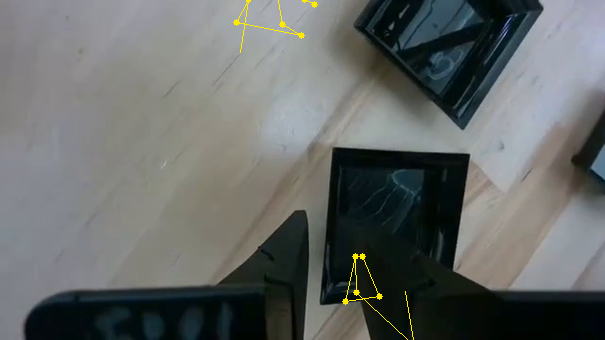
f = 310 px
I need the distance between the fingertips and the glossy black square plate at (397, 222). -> It measures 1.5 inches.
